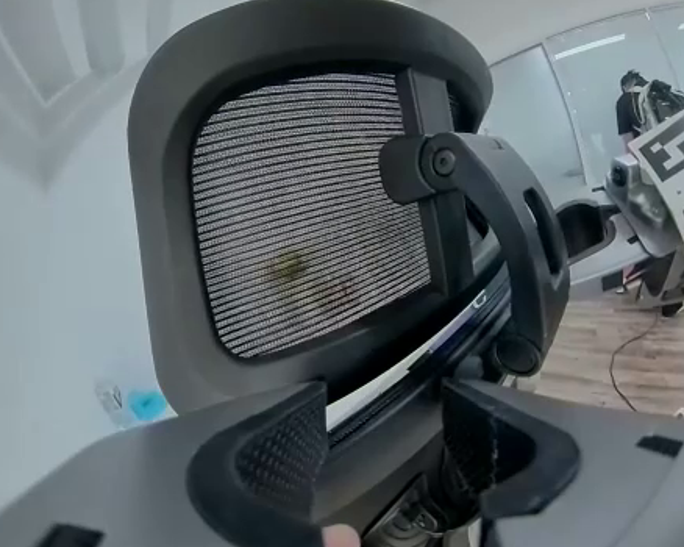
far object the point at (344, 99) vs the point at (206, 85): The point at (344, 99).
which farther the point at (497, 402) vs the point at (339, 136): The point at (339, 136).
the point at (277, 144) observed depth: 0.10 m.
the point at (497, 402) → the point at (305, 238) length: 0.10 m.
depth reading for the point at (306, 189): 0.10 m.
depth reading for the point at (305, 238): 0.10 m.
